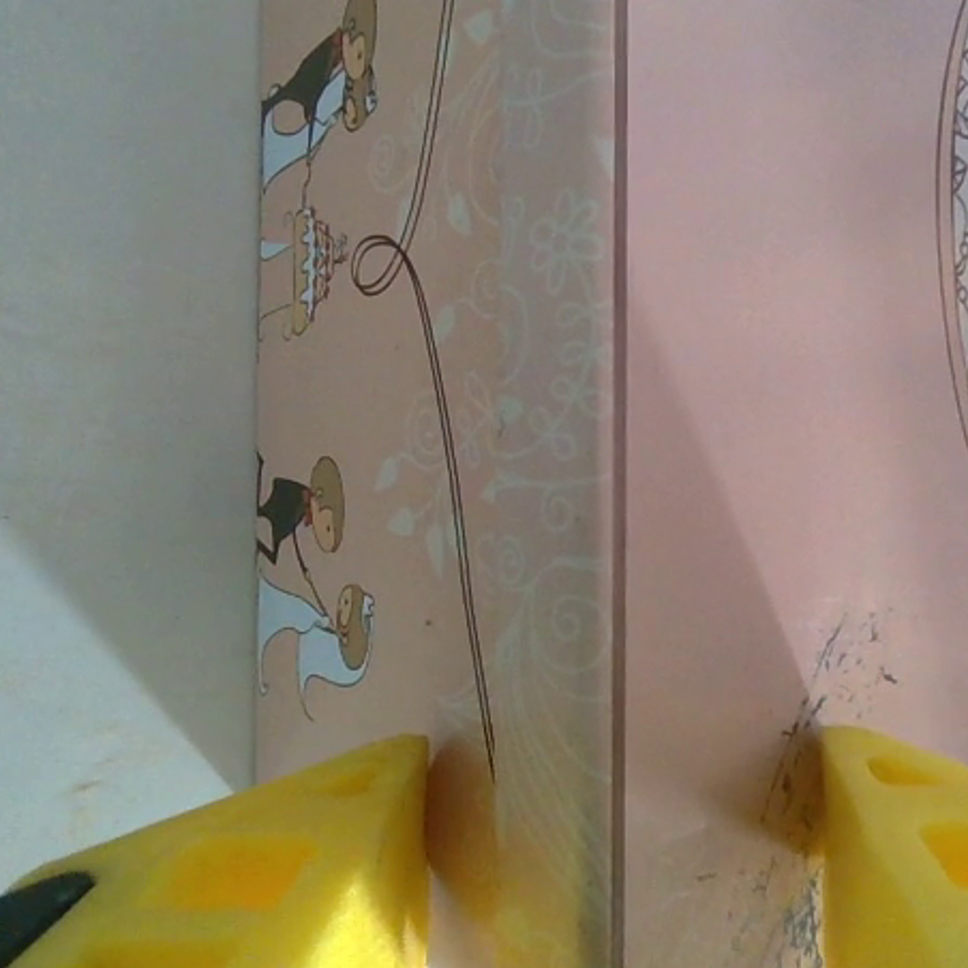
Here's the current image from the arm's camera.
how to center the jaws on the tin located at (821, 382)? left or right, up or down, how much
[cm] 2.3 right / 3.9 up
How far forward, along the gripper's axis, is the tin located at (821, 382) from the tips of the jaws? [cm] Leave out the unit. 2.1
